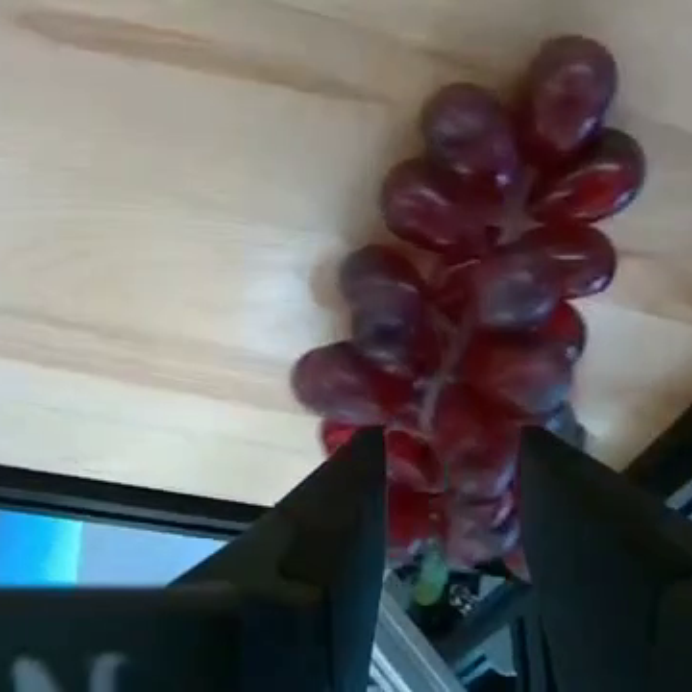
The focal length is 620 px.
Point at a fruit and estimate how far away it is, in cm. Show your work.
Position in the image: (587, 193)
Edges: (544, 222), (641, 149)
Span in pixels = sqrt((641 - 544)**2 + (222 - 149)**2) = 121 px
Real span ~ 2.2 cm
Distance = focal length * real span / span in pixels = 620 * 2.2 / 121 = 11.3 cm
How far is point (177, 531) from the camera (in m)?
0.241
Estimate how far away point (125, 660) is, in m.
0.034
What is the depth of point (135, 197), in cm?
14.2
